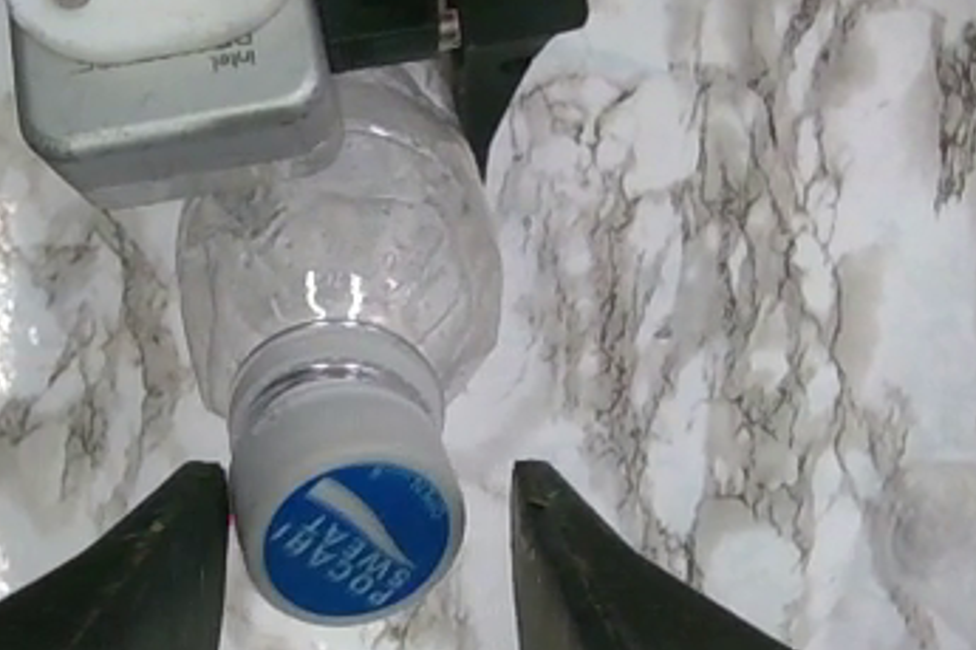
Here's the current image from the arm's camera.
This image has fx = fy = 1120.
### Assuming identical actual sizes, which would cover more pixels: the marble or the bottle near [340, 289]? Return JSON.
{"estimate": "the bottle"}

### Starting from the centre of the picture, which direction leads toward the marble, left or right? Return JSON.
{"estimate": "right"}

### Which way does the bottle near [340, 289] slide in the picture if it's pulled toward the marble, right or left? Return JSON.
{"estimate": "right"}

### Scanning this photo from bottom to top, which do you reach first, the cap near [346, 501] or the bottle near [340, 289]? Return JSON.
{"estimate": "the cap"}

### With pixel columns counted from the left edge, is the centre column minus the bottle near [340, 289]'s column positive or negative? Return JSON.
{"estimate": "positive"}

